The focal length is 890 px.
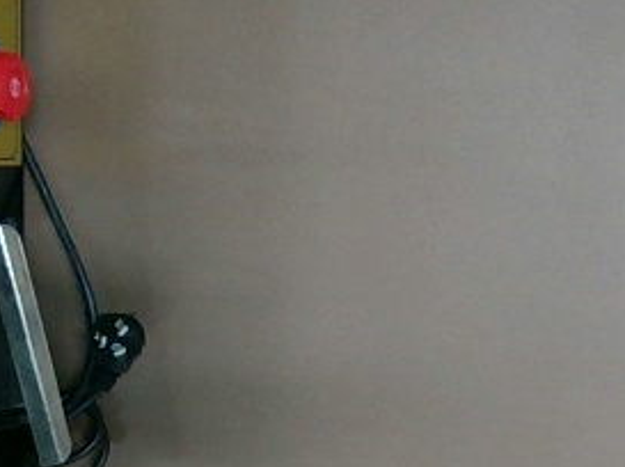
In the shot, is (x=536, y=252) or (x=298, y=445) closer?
(x=536, y=252)

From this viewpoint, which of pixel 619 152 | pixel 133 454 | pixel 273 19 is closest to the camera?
pixel 619 152

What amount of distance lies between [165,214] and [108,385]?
0.12 meters

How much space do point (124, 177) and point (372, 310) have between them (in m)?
0.19

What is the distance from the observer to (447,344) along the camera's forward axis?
0.60 meters

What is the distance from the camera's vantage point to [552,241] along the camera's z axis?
586mm

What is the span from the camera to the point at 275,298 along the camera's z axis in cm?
62.8

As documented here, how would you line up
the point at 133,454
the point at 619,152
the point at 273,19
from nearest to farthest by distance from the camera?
1. the point at 619,152
2. the point at 273,19
3. the point at 133,454

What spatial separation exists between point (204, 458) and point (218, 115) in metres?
0.24

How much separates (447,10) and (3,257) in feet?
1.02

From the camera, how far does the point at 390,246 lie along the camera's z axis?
1.997 ft

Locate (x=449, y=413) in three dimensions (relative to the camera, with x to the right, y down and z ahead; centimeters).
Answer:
(9.6, 12.6, 60.9)

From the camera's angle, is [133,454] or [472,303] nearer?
[472,303]

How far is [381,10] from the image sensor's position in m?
0.60

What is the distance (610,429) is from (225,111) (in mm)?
340

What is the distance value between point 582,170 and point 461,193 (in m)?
0.08

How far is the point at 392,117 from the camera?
60.3 centimetres

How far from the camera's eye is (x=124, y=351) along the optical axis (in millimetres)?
619

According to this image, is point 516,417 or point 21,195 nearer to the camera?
point 516,417

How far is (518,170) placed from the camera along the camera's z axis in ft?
1.93

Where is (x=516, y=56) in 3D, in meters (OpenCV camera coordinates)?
(0.133, -0.115, 0.584)

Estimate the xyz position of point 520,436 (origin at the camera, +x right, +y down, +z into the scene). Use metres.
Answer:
(0.145, 0.141, 0.601)

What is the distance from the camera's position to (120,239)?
64.8 cm
